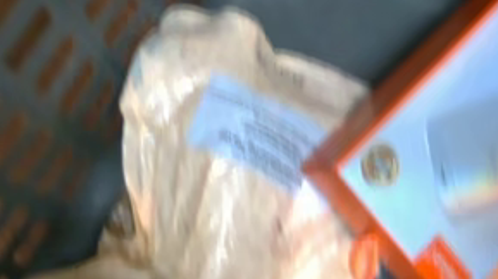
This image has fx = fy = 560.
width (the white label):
1.2 in
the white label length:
2.0 in
